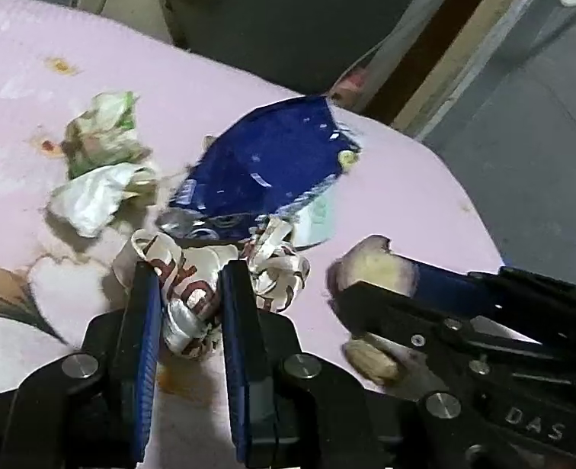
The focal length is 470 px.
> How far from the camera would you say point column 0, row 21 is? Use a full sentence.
The distance between the camera and point column 0, row 21 comes out to 16.9 cm.
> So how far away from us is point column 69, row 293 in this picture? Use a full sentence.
Point column 69, row 293 has a depth from the camera of 12.8 cm.
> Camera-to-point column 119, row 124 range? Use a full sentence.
The distance between the lens and point column 119, row 124 is 16.0 cm.
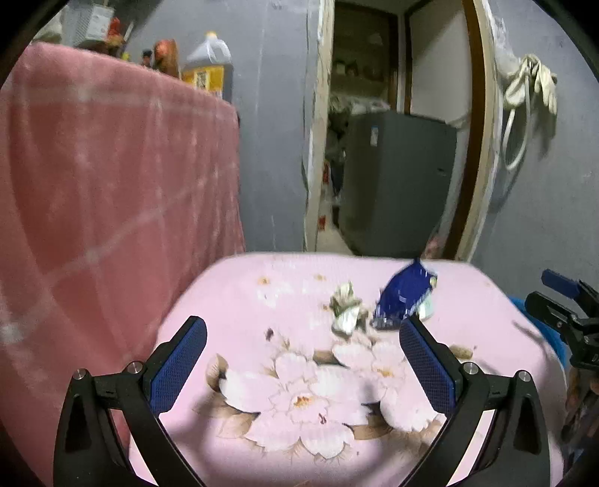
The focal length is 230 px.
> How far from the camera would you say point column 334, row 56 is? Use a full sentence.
The distance between the camera and point column 334, row 56 comes out to 138.5 cm.
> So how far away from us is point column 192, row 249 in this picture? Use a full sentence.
Point column 192, row 249 has a depth from the camera of 30.9 cm.
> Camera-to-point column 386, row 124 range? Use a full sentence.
The distance between the lens and point column 386, row 124 is 89.4 cm.
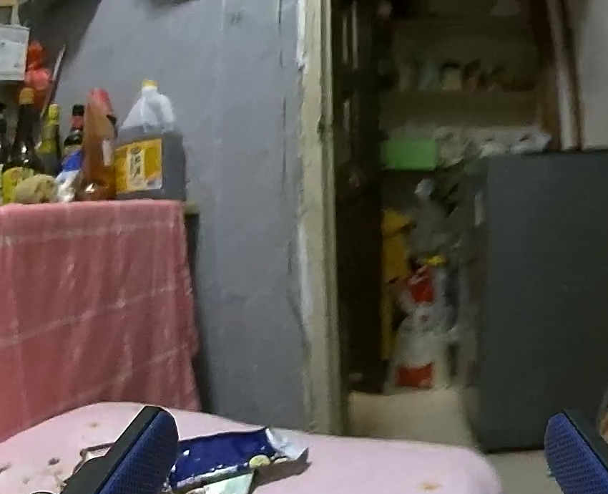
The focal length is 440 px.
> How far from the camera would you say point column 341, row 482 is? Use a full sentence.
The distance between the camera and point column 341, row 482 comes out to 31.3 cm.
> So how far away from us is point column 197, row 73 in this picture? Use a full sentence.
Point column 197, row 73 has a depth from the camera of 83.4 cm.
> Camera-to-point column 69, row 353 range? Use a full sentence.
The distance between the lens and point column 69, row 353 is 50.5 cm.
